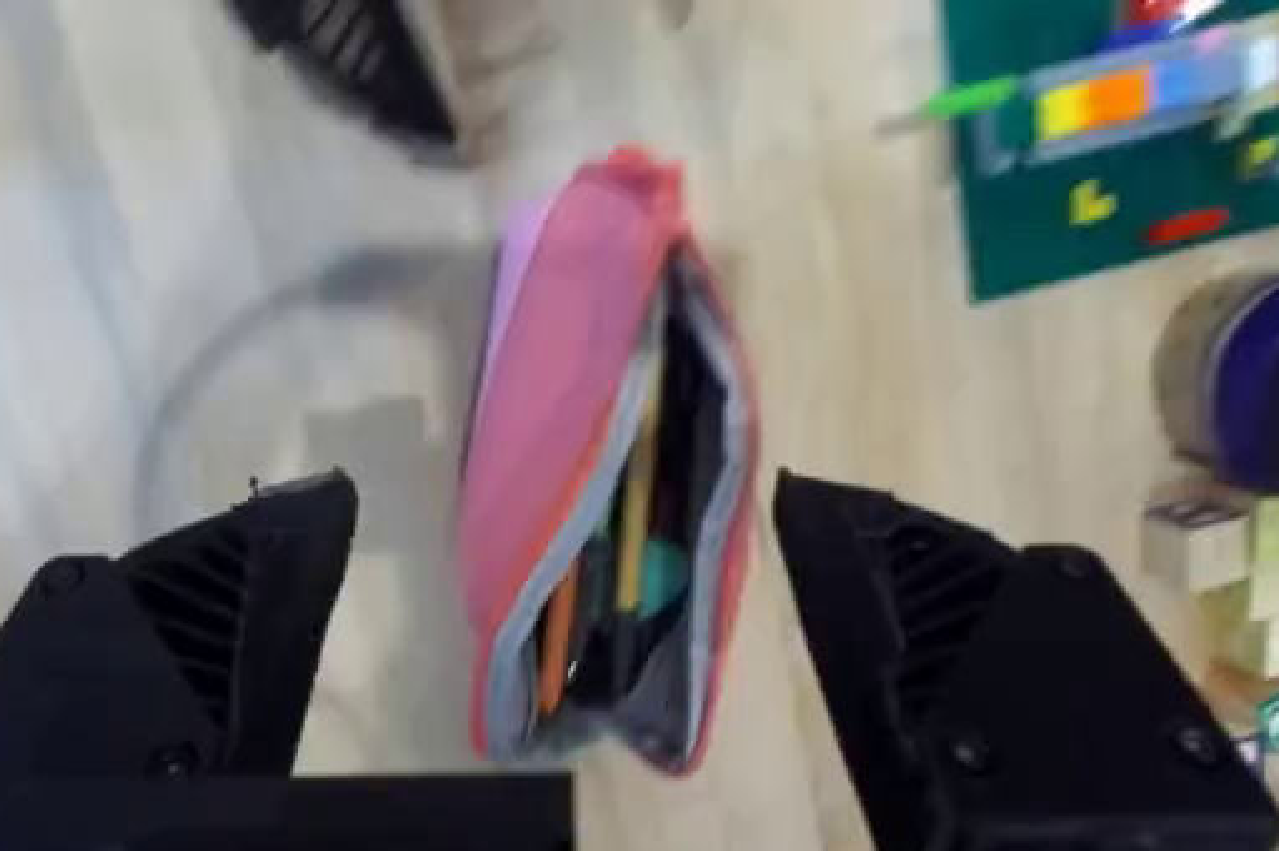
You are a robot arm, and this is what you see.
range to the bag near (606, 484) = 0.299 m
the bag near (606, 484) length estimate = 0.240 m
